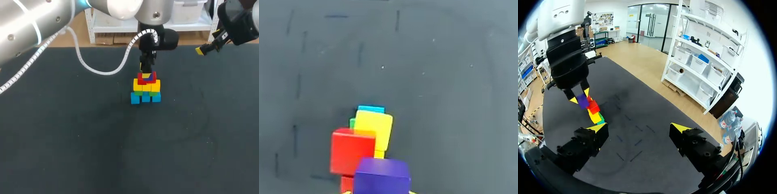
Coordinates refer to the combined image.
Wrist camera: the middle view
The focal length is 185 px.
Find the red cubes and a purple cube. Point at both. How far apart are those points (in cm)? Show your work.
Red cubes: at (353, 151), depth ≈ 12.5 cm
Purple cube: at (380, 186), depth ≈ 9.6 cm
Offset across the image ≈ 2.4 cm
Depth offset = 12.5 − 9.6 = 2.9 cm
Straight-line distance = √(offset across the image² + depth offset²) = √(2.4² + 2.9²) = 3.8 cm
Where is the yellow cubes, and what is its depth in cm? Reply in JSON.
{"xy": [376, 127], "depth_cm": 15.4}
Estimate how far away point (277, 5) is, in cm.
22.6
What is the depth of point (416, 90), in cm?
23.8
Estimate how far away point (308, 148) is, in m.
0.245
